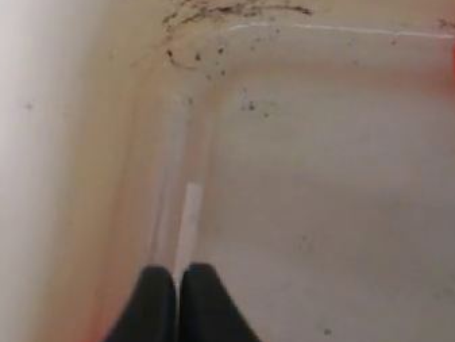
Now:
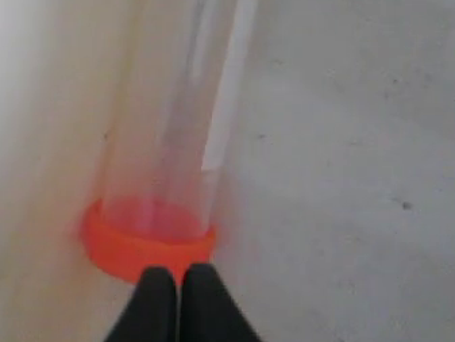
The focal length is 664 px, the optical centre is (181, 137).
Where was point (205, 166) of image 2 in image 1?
hidden
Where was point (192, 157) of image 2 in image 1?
hidden
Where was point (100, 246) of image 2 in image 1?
out of view
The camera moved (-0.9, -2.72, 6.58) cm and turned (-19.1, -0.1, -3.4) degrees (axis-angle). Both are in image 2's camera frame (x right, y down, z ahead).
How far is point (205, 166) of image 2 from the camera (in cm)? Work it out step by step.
In image 1: hidden, so can't triangulate
Estimated depth: about 16.8 cm
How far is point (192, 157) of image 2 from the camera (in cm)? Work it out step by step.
In image 1: hidden, so can't triangulate
Estimated depth: about 16.7 cm
